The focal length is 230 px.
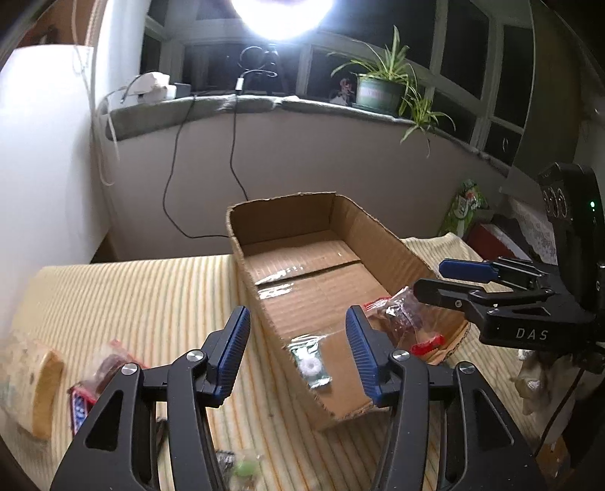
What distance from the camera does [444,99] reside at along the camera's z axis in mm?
1150

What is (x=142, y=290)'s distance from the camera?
0.224 m

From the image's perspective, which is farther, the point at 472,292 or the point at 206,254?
the point at 206,254

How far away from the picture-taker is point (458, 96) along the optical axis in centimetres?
111.4

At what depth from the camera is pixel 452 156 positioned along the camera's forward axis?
0.624 m

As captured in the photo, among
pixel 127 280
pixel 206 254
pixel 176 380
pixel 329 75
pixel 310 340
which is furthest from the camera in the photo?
pixel 329 75

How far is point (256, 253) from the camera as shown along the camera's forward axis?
0.965 feet

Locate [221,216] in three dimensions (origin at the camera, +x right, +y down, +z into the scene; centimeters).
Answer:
(-20.1, -8.8, 57.6)

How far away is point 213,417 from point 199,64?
138.9cm

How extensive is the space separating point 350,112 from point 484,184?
0.717 meters

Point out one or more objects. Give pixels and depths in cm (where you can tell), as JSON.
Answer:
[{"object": "white ring", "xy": [310, 363]}, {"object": "green carton", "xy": [467, 206], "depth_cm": 68.2}, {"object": "open cardboard box", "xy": [280, 200], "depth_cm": 30.0}, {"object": "pale bread-like pack", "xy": [34, 385]}]

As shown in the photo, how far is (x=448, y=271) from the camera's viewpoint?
0.604ft

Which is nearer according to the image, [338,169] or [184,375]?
[184,375]

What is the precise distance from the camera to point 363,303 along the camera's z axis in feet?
0.823

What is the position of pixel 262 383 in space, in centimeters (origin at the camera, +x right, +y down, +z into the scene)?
(-3.1, 11.2, 17.3)

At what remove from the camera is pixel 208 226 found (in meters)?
0.580

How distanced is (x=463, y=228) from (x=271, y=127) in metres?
0.750

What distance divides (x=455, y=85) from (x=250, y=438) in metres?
1.987
